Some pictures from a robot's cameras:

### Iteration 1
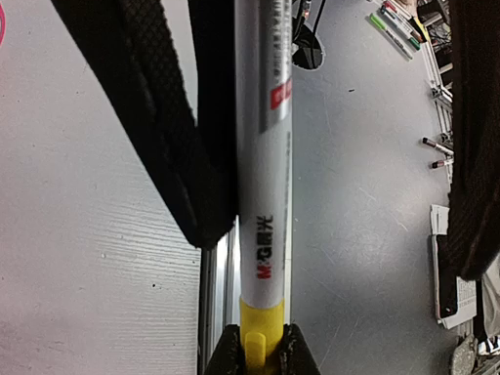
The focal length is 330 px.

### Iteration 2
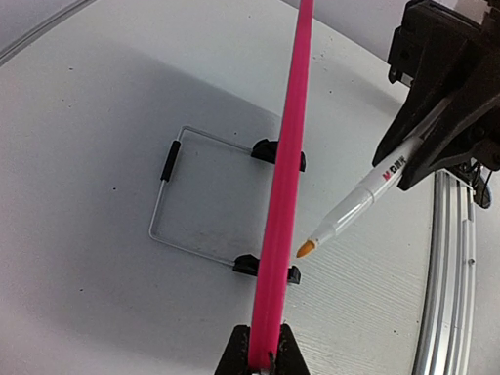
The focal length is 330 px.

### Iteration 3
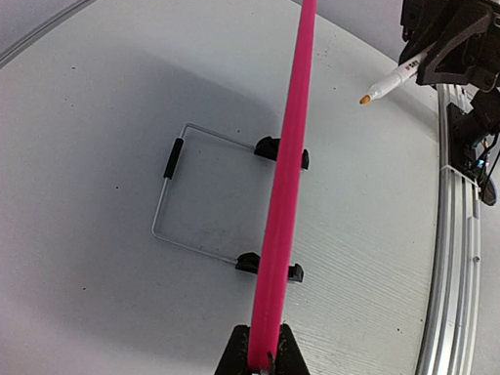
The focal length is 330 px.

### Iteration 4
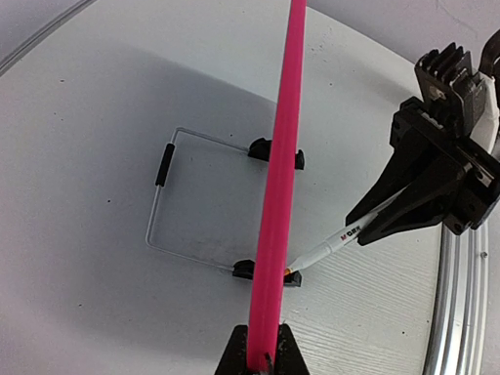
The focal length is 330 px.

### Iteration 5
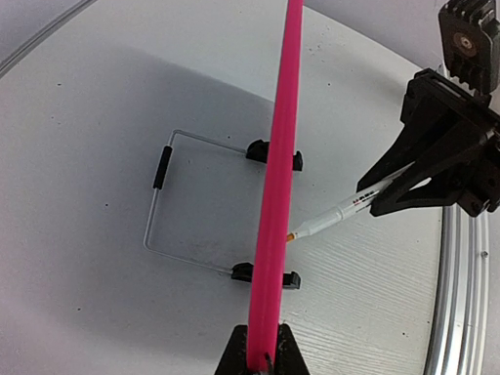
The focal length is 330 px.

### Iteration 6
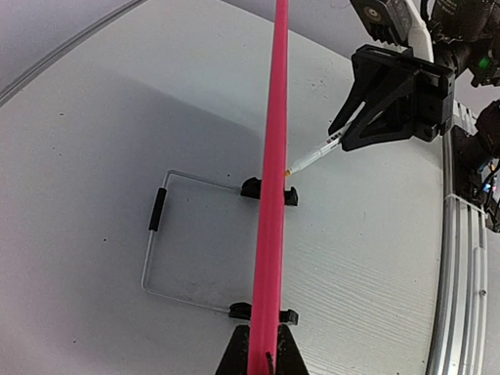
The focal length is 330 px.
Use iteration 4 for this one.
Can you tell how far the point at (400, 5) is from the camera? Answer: About 60.0 centimetres.
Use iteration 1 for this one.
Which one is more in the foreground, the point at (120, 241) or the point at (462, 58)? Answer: It's the point at (462, 58).
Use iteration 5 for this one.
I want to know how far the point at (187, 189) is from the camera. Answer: That's 38.9 centimetres.
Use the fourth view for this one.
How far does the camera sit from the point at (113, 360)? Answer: About 28.1 centimetres.
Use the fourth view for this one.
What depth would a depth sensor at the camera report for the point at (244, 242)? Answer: Depth: 37.4 centimetres.
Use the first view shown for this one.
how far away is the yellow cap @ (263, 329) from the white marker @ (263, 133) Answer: About 4.6 centimetres, straight-line.
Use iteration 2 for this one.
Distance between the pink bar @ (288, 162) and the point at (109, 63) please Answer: Best guess: 45.4 centimetres.
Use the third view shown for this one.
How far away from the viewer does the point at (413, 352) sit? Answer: It's roughly 36.3 centimetres from the lens.
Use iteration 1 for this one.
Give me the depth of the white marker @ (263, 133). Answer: Somewhere near 5.8 centimetres.
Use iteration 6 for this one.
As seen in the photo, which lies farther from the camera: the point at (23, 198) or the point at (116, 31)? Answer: The point at (116, 31), it's more distant.
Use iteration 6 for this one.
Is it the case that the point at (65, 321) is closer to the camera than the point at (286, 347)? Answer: no
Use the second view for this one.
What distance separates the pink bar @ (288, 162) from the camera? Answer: Maybe 8.5 centimetres.
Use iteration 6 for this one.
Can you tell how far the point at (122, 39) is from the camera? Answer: 54.4 centimetres from the camera.
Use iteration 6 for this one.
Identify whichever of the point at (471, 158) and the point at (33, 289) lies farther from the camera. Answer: I think the point at (471, 158).
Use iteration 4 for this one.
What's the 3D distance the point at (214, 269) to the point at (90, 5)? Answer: The distance is about 52.2 centimetres.
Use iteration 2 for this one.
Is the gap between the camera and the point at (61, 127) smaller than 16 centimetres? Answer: no
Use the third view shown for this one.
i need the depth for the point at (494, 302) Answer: The camera is 43.1 centimetres from the point at (494, 302).
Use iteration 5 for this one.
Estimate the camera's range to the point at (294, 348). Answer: Depth: 8.0 centimetres.
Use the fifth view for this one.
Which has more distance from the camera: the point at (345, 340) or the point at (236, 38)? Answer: The point at (236, 38) is further.
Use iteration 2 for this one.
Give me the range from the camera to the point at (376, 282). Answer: Looks like 40.5 centimetres.
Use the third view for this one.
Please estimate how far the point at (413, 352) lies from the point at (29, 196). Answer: approx 50.6 centimetres
